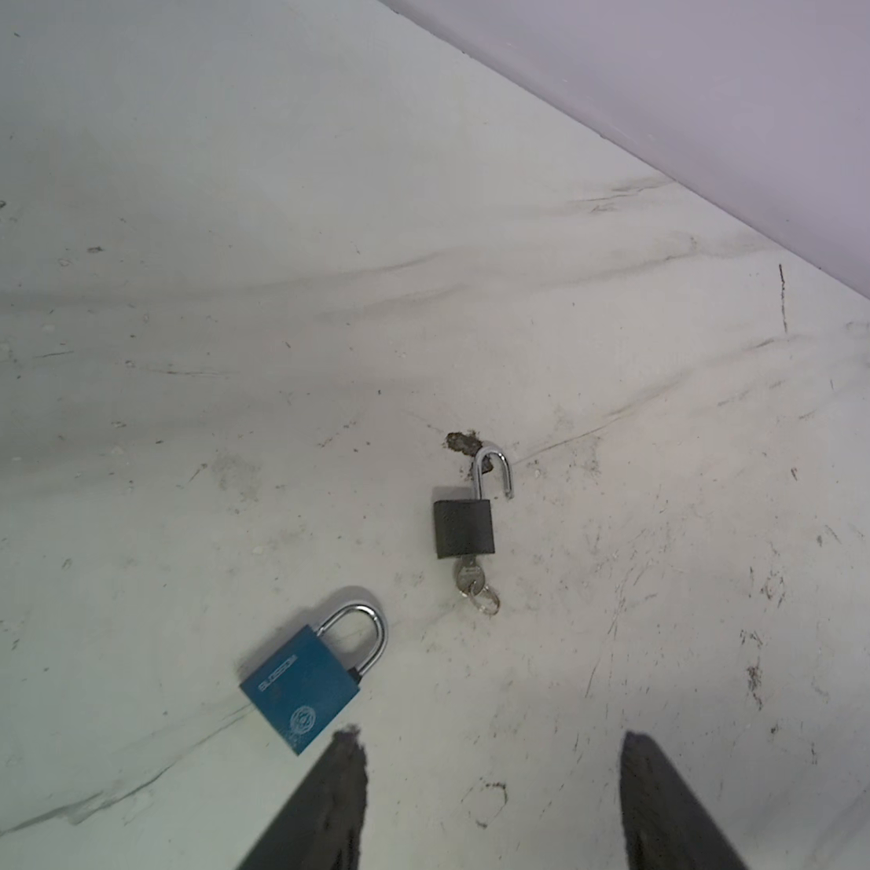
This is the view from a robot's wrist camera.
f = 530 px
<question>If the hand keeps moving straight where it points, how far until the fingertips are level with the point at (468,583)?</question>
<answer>16.6cm</answer>
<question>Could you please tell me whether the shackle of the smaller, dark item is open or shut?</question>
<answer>Open</answer>
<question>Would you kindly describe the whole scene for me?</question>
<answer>Two padlocks, a larger blue one and a smaller dark one with a key in it, lie on a pale, marble-patterned surface with scuffs and dark marks. A plain lilac-grey area fills the upper right corner, and two dark gripper fingers show at the bottom edge.</answer>
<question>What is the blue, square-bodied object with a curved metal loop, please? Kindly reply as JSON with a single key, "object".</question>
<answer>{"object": "padlock"}</answer>
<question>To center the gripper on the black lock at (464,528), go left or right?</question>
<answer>Left</answer>
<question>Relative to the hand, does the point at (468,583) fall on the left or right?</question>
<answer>Left</answer>
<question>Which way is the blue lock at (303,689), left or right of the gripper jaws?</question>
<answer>Left</answer>
